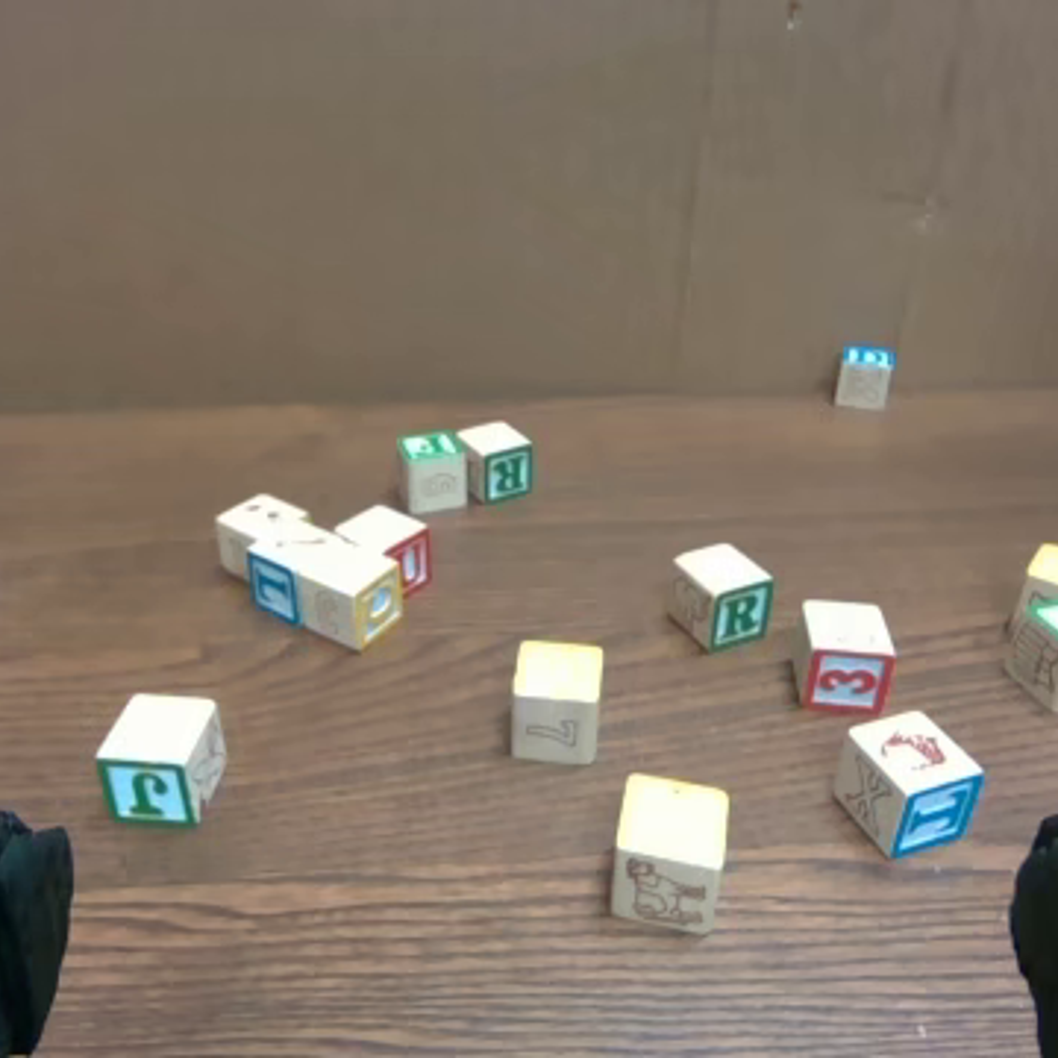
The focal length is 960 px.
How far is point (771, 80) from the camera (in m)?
0.542
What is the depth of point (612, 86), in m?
0.542
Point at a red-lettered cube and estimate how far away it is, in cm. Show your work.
Pixel: (380, 530)
Edge pixels: (364, 512), (431, 574)
Size in the image = sqrt((431 - 364)**2 + (574 - 512)**2) = 91 px
Physical size ~ 4.1 cm
Depth = focal length * physical size / size in the image = 960 * 4.1 / 91 = 43.3 cm
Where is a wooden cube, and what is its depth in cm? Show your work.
Pixel: (166, 750)
Edge pixels: (161, 697), (161, 824)
Size in the image = 824 - 697 = 127 px
Physical size ~ 4.1 cm
Depth = focal length * physical size / size in the image = 960 * 4.1 / 127 = 31.0 cm
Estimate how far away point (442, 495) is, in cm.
49.1
